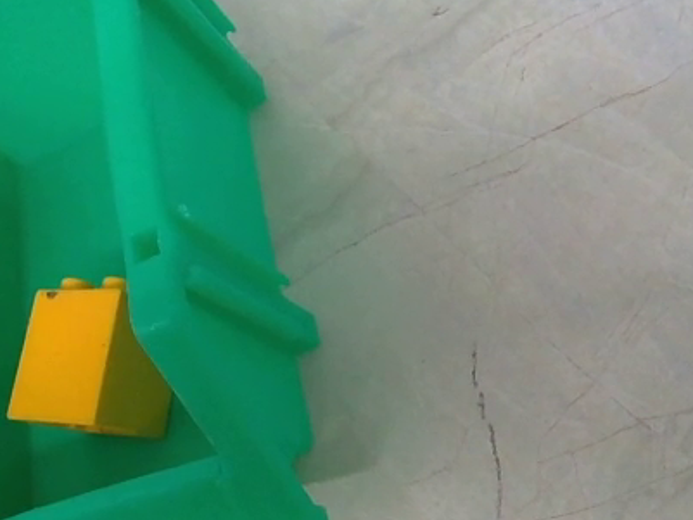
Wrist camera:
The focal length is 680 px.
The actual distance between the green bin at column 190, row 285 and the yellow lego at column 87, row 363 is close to 6.8 cm.
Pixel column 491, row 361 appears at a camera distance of 17.8 cm.
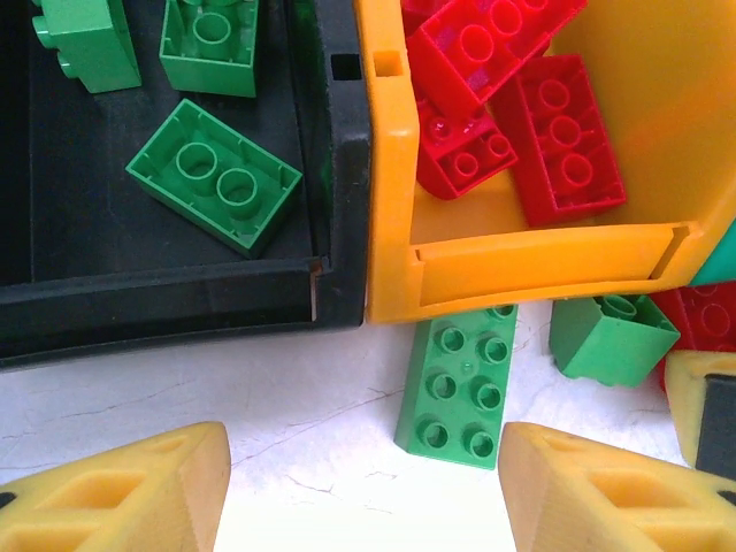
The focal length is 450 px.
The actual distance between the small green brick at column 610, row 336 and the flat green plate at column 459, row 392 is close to 5.8 cm.
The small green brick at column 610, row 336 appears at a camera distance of 15.9 cm.
